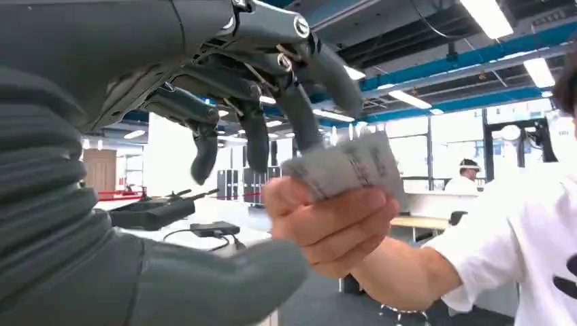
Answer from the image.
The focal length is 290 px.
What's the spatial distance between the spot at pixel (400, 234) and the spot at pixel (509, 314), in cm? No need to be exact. Around 96 centimeters.
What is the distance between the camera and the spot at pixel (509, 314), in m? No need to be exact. Around 2.21 meters.
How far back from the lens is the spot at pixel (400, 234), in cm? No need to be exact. Around 250 centimeters.
